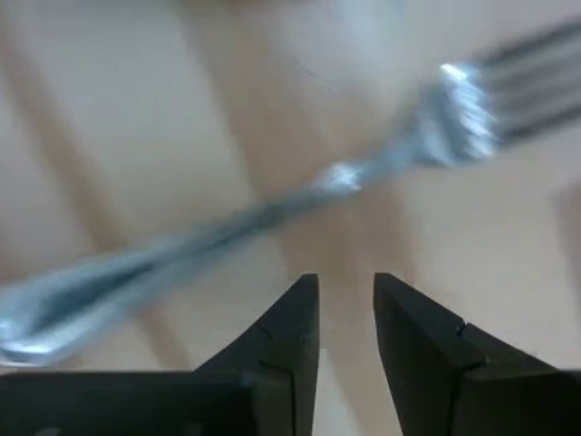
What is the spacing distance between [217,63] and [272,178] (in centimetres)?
3.3

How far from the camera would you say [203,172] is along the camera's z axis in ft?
0.353

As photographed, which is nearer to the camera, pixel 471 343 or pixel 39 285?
pixel 471 343

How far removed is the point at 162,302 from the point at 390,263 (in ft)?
0.225

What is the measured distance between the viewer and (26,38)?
0.314 ft

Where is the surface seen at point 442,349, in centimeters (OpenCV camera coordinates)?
(2.5, 2.2, 6.3)

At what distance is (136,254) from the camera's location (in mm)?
109

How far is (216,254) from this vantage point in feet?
0.368

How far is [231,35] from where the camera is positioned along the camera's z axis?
0.102 m

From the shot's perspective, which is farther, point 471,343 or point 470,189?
point 470,189

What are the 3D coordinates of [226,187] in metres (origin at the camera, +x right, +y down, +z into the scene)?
(-0.017, -0.008, 0.109)

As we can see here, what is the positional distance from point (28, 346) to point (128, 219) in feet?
0.141

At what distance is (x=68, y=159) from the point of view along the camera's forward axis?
10.2 cm

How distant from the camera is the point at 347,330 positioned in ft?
0.404

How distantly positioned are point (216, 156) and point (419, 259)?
6.9 cm

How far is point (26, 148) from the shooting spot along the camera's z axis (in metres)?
0.100

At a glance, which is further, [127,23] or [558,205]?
[558,205]

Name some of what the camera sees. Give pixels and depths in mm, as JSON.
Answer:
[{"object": "fork", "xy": [285, 206], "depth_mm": 113}]
